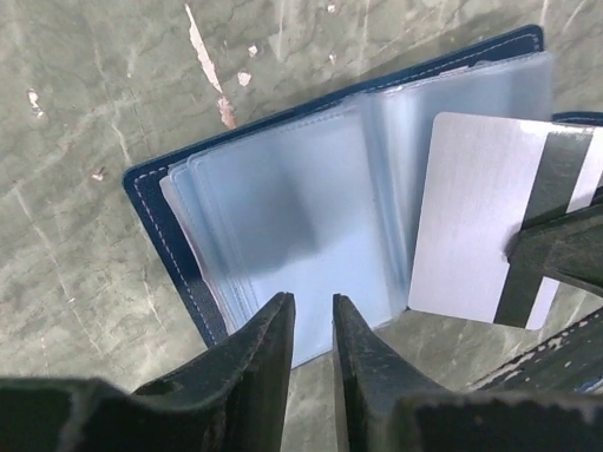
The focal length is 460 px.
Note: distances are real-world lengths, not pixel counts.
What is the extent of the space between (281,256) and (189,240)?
3.2 cm

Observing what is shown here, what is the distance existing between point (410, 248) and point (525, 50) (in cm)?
8.6

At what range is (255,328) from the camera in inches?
4.41

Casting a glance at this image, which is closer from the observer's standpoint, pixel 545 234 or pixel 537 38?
pixel 545 234

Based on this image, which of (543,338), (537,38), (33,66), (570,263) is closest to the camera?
(33,66)

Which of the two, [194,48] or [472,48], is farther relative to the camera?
[472,48]

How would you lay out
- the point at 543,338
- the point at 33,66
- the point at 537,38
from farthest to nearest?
the point at 543,338 → the point at 537,38 → the point at 33,66

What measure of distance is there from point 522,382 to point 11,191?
0.893 ft

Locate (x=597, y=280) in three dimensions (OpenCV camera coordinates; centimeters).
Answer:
(10.2, 1.9, 15.1)

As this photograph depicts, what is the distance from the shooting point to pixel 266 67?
0.15 meters

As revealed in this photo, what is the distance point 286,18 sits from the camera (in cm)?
14.6

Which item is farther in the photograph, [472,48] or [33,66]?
[472,48]

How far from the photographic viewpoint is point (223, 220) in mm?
153

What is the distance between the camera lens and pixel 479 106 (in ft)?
0.52

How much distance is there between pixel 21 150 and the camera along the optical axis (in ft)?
0.45

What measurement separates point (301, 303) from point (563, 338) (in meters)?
0.18

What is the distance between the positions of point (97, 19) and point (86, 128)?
3.0 cm

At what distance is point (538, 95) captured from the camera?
0.521 ft

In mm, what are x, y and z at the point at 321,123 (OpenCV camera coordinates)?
(7, -33, 150)

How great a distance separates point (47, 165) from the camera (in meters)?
0.14

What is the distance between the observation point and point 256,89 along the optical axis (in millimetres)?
151

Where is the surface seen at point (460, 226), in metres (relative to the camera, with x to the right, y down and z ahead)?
(0.058, 0.000, 0.167)

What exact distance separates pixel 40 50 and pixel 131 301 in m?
0.08
